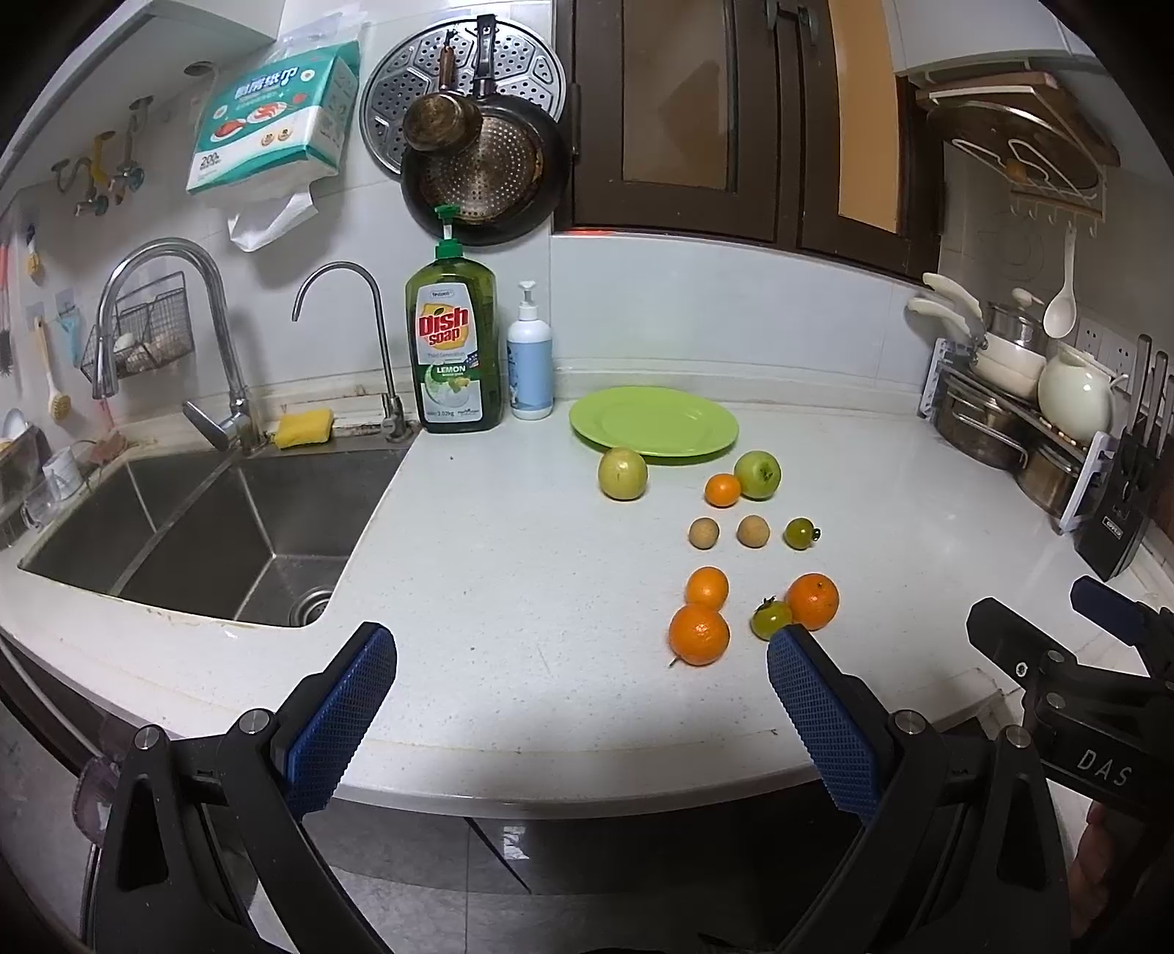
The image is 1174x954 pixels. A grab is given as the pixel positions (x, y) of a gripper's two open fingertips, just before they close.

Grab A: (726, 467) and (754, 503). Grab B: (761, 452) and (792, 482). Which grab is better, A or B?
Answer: A

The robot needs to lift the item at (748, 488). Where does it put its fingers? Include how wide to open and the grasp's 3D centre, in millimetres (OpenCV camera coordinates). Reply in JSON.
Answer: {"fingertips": [[723, 466], [759, 504]], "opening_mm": 76, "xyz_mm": [165, -15, 444]}

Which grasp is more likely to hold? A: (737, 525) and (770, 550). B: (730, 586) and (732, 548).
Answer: A

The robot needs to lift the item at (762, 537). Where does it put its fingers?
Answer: [[726, 520], [767, 561]]

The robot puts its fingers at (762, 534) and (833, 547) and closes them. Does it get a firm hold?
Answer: No

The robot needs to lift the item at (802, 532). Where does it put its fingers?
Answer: [[775, 538], [822, 547]]

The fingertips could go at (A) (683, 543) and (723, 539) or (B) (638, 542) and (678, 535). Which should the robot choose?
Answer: A

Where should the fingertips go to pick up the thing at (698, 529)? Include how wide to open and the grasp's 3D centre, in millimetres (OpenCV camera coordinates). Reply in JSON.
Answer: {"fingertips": [[671, 537], [734, 544]], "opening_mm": 58, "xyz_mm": [107, 38, 385]}

